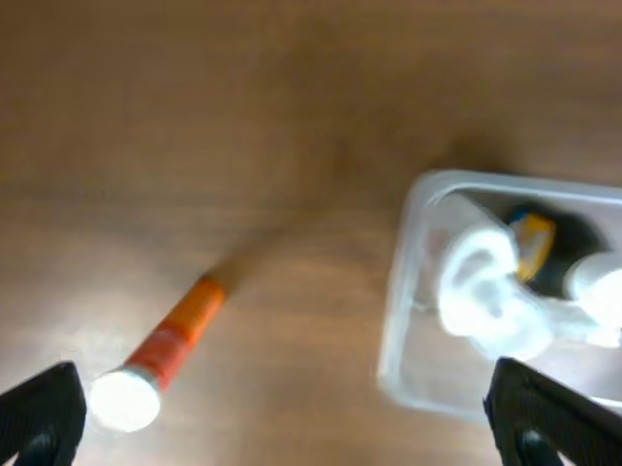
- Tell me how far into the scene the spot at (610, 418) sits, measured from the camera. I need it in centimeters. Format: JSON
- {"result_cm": 6.8}
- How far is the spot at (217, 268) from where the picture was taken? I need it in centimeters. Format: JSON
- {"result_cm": 33.5}
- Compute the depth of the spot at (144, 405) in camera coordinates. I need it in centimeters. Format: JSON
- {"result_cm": 21.4}
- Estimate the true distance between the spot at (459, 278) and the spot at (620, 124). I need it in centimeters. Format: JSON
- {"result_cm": 17.6}
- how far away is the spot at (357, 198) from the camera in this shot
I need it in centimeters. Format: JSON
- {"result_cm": 30.9}
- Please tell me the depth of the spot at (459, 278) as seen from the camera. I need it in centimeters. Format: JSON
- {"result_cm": 20.2}
